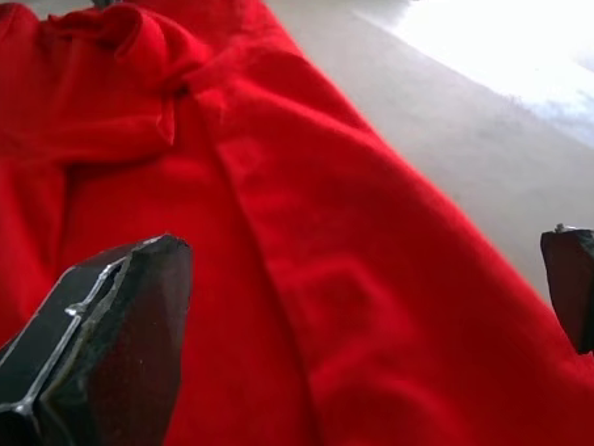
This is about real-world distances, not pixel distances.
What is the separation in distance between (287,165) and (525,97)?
12.2 centimetres

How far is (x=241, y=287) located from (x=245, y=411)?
4.2 cm

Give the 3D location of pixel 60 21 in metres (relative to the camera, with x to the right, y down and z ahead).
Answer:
(-0.130, -0.111, 0.281)

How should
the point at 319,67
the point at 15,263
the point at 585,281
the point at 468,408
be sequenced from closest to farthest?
1. the point at 585,281
2. the point at 468,408
3. the point at 15,263
4. the point at 319,67

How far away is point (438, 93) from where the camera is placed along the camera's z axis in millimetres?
244

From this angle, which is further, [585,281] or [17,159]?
[17,159]

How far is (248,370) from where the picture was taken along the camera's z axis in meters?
0.153

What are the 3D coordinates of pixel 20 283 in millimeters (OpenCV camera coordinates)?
(-87, 19, 168)

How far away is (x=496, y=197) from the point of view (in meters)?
0.196

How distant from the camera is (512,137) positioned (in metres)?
0.218

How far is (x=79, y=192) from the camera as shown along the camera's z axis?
213mm

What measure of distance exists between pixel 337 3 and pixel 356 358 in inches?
9.57

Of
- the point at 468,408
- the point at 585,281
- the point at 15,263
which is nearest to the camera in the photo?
the point at 585,281

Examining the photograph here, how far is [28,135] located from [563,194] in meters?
0.224

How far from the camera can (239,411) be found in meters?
0.145

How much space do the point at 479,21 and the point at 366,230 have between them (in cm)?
18.2

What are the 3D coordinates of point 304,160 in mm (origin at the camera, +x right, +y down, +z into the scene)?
(3, -25, 209)

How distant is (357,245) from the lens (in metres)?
0.177

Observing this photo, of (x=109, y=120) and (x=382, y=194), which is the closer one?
(x=382, y=194)

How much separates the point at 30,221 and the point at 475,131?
0.184m

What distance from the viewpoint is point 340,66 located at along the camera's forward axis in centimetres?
26.5

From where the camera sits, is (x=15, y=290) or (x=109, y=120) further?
(x=109, y=120)

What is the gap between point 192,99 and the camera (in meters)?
0.248
